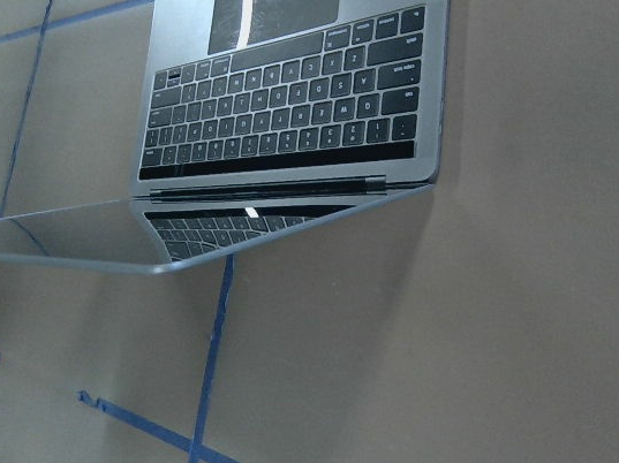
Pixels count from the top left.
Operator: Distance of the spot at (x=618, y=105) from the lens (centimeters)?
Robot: 27.5 cm
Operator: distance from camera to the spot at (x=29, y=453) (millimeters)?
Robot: 532 mm
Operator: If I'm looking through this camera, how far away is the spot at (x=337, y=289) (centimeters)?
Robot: 35.7 cm
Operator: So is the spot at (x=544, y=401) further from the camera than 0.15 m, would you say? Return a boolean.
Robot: True
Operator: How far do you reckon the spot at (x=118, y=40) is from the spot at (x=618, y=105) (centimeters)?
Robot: 48.9 cm
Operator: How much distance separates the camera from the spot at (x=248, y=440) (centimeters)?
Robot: 37.9 cm
